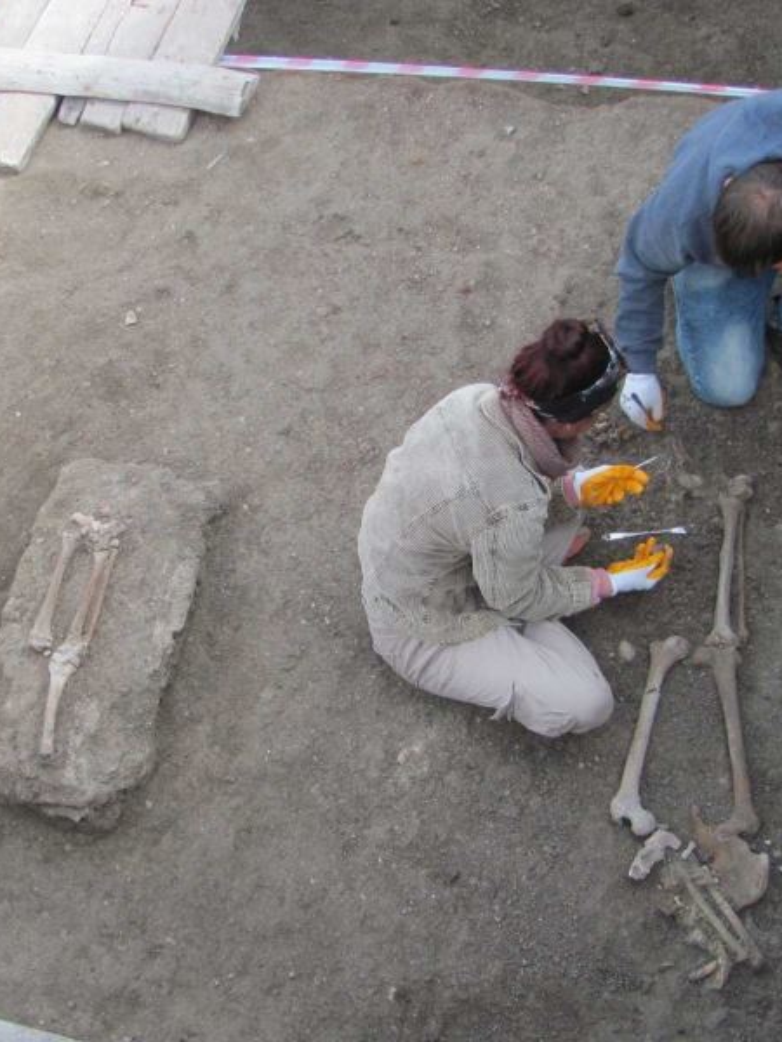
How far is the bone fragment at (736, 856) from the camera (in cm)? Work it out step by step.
Edges: (695, 813), (751, 906)
Actual size ≈ 33.1 cm
Size in pixels = sqrt((751 - 695)^2 + (906 - 813)^2) = 109 px
Focal length ≈ 1080 px
Distance = focal length * actual size / size in pixels = 1080 * 33.1 / 109 = 328.0 cm
